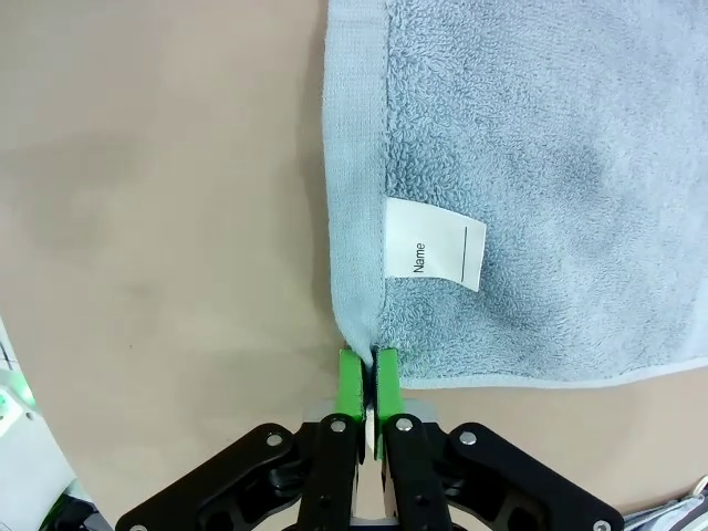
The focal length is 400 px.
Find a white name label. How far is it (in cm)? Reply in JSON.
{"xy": [434, 245], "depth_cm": 13.7}
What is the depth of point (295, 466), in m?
0.093
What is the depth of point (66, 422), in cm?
17.3
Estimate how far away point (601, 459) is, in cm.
20.5
